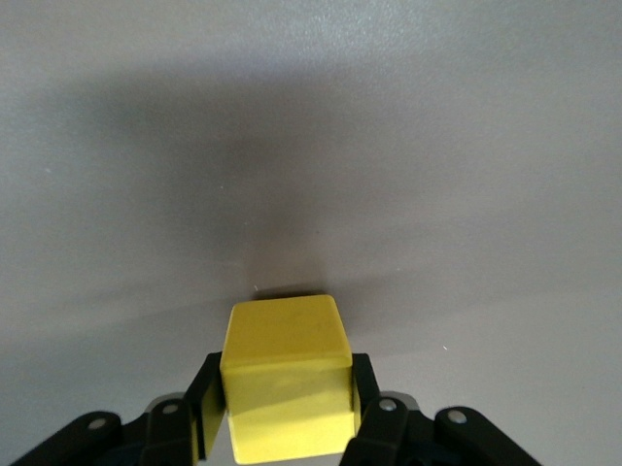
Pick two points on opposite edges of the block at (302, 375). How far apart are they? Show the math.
Physical size ≈ 4.9 cm
Edge pixels: (223, 385), (351, 370)
Size in the image = √((351 - 223)² + (385 - 370)²) = 129 px
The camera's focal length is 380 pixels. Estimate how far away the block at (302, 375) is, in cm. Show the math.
Distance = focal length × physical size / size in the image = 380 × 4.9 / 129 = 14.4 cm
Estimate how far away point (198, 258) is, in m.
0.18
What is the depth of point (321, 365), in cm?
14.3
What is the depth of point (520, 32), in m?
0.15
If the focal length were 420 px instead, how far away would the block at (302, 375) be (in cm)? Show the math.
Distance = focal length × physical size / size in the image = 420 × 4.9 / 129 = 16.0 cm
